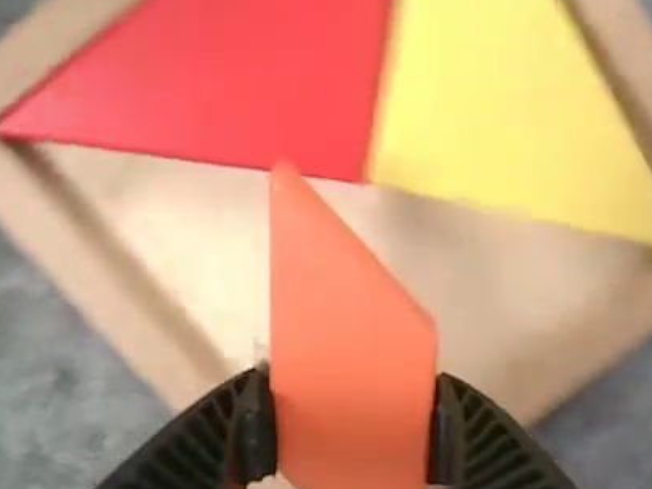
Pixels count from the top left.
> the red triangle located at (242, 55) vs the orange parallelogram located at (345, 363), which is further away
the red triangle
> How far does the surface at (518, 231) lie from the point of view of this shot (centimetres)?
~15.6 centimetres
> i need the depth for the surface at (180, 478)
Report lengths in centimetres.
~9.6 centimetres
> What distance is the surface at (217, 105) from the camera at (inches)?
~5.5 inches
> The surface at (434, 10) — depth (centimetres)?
~13.8 centimetres
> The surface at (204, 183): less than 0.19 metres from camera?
yes
